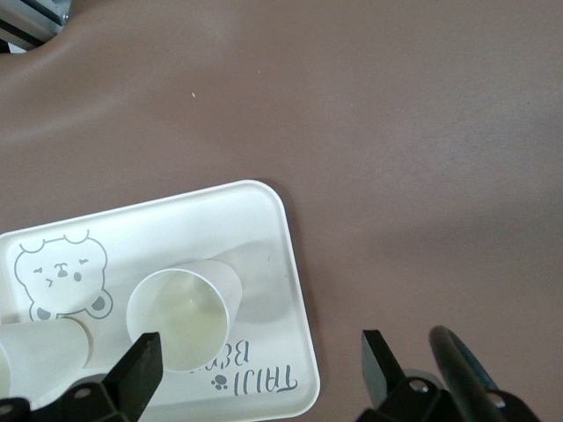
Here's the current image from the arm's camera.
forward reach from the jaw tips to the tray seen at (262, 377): 146 mm
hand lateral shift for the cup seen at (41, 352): left: 194 mm
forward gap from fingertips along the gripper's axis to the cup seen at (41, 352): 118 mm
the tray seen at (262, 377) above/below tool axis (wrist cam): down: 115 mm
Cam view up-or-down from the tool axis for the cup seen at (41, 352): down
